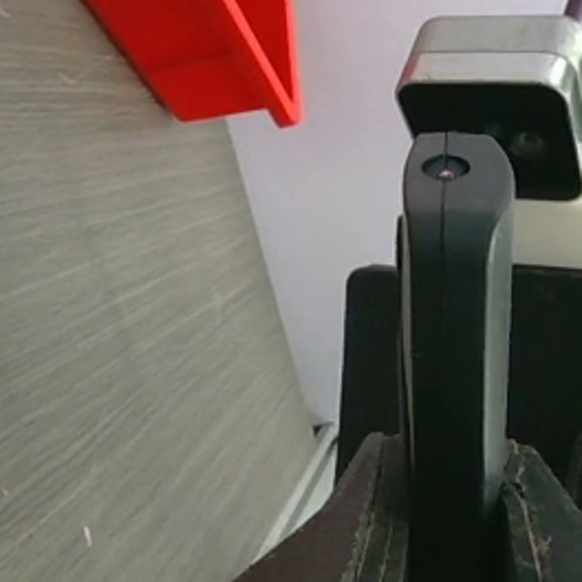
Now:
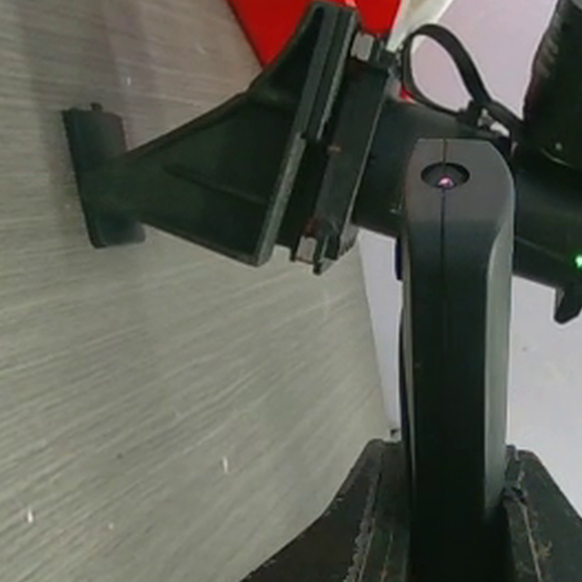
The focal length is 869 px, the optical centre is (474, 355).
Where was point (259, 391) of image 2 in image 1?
[131, 430]
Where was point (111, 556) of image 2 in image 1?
out of view
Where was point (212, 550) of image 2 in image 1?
out of view
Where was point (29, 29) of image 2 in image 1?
out of view
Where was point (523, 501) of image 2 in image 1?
on the gripper
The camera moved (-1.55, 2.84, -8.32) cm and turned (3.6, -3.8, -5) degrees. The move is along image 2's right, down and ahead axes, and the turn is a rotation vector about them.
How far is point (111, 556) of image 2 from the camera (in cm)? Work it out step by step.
Match in image 1: out of view, so can't triangulate
Depth ≈ 33.8 cm
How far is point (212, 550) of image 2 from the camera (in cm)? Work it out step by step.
Match in image 1: out of view, so can't triangulate
Depth ≈ 42.5 cm
